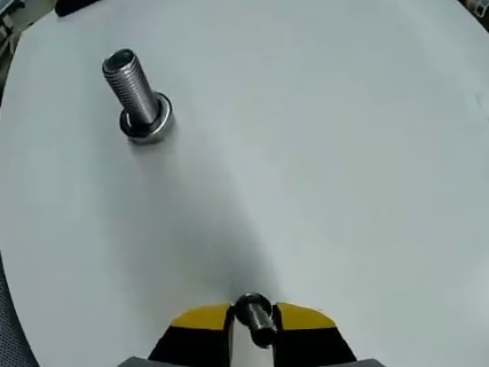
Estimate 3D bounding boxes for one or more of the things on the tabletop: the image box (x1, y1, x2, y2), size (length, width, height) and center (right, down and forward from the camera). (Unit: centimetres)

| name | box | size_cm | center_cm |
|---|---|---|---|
| large silver metal bolt | [102, 49, 173, 143] | [3.4, 2.6, 6.7] | [-6.1, -4.4, 12.5] |

